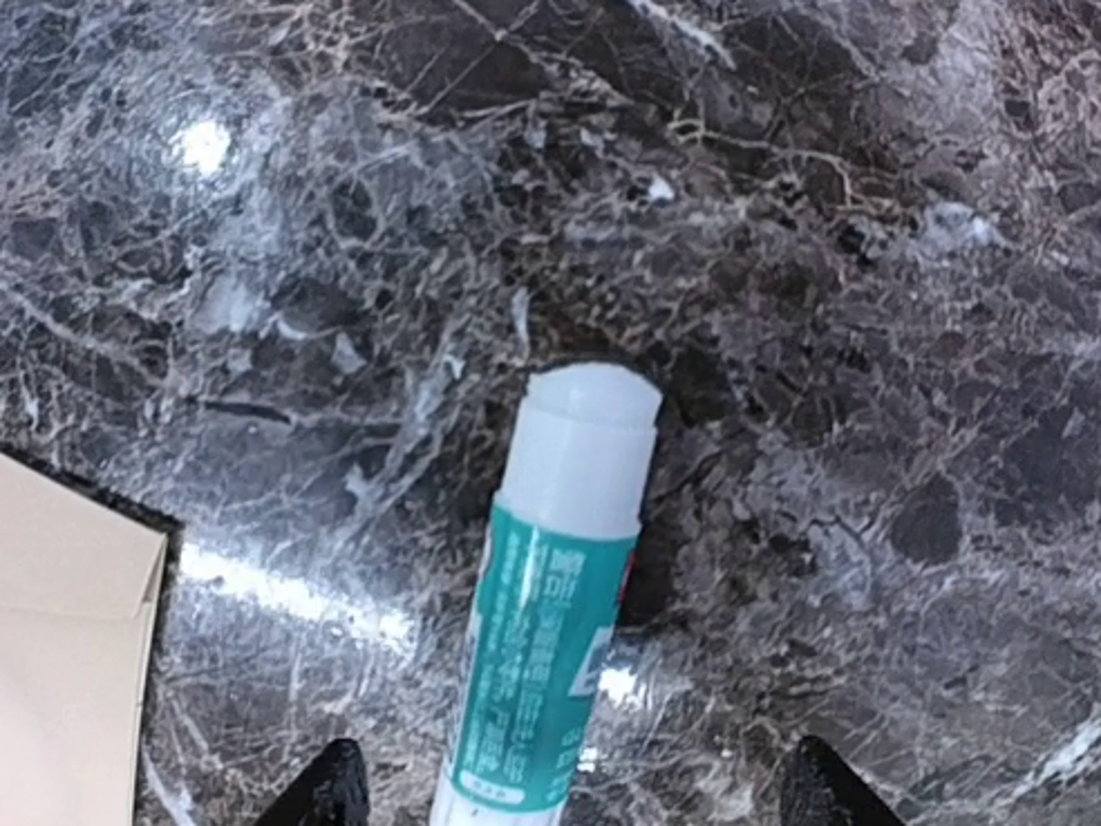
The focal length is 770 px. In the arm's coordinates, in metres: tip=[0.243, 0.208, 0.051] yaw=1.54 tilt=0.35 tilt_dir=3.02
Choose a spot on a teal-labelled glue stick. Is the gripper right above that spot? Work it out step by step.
Teal-labelled glue stick: at (560, 542)
Where the gripper would land: (572, 710)
Error right in the image ≈ -0.001 m
Error up in the image ≈ 0.029 m
Image right, in the arm's axes = (cos(yaw), sin(yaw)) = (cos(1.54), sin(1.54)) = (0.031, 1.000)
Image up, in the arm's axes = (-sin(yaw), cos(yaw)) = (-1.000, 0.031)
Move = error right × image right + error up × image up = -0.001 × (0.031, 1.000) + 0.029 × (-1.000, 0.031) = (-0.029, 0.000) m
Goal = tip + move = (0.243, 0.208) + (-0.029, 0.000) = (0.214, 0.208) m
Length of the move = √((-0.029)² + 0.000²) = 0.029 m
Lined up (within 0.02 m)? 0.029 ≥ 0.02, so no
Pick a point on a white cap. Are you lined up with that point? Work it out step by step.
White cap: at (585, 433)
Where the gripper would land: (572, 710)
Error right in the image ≈ 0.003 m
Error up in the image ≈ 0.044 m
Image right, in the arm's axes = (cos(yaw), sin(yaw)) = (cos(1.54), sin(1.54)) = (0.031, 1.000)
Image up, in the arm's axes = (-sin(yaw), cos(yaw)) = (-1.000, 0.031)
Move = error right × image right + error up × image up = 0.003 × (0.031, 1.000) + 0.044 × (-1.000, 0.031) = (-0.044, 0.004) m
Goal = tip + move = (0.243, 0.208) + (-0.044, 0.004) = (0.199, 0.212) m
Length of the move = √((-0.044)² + 0.004²) = 0.044 m
Lined up (within 0.02 m)? 0.044 ≥ 0.02, so no
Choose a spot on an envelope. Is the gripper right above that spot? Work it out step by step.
Envelope: at (19, 589)
Where the gripper would land: (572, 710)
Error right in the image ≈ -0.111 m
Error up in the image ≈ 0.010 m
Image right, in the arm's axes = (cos(yaw), sin(yaw)) = (cos(1.54), sin(1.54)) = (0.031, 1.000)
Image up, in the arm's axes = (-sin(yaw), cos(yaw)) = (-1.000, 0.031)
Move = error right × image right + error up × image up = -0.111 × (0.031, 1.000) + 0.010 × (-1.000, 0.031) = (-0.013, -0.111) m
Goal = tip + move = (0.243, 0.208) + (-0.013, -0.111) = (0.230, 0.097) m
Length of the move = √((-0.013)² + (-0.111)²) = 0.112 m
Lined up (within 0.02 m)? 0.112 ≥ 0.02, so no
